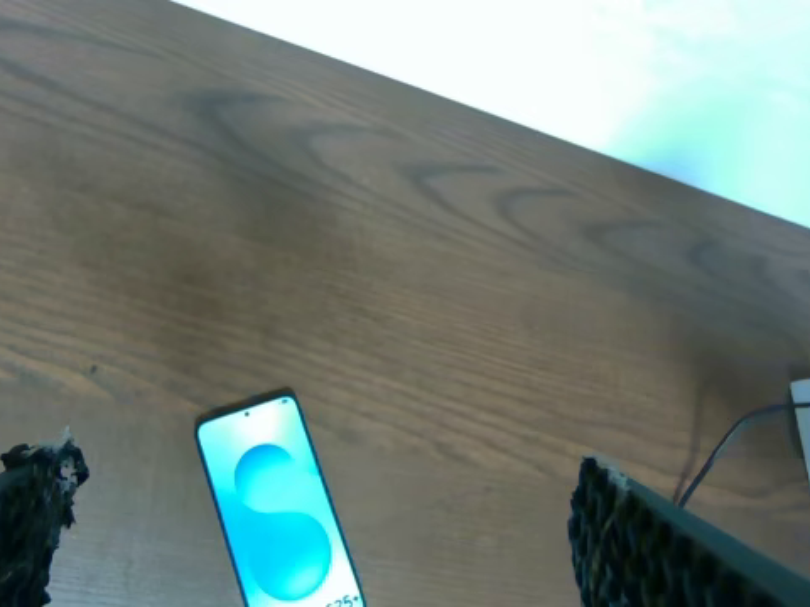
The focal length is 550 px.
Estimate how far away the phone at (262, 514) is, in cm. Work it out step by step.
True span ≈ 7.5 cm
Endpoints: (221, 527), (328, 495)
Span in the image = √((328 − 221)² + (527 − 495)²) = 112 px
Distance = focal length × true span ÷ span in the image = 550 × 7.5 ÷ 112 = 36.8 cm
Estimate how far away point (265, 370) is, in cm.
40.9
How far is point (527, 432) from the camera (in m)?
0.46
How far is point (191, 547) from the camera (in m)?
0.36
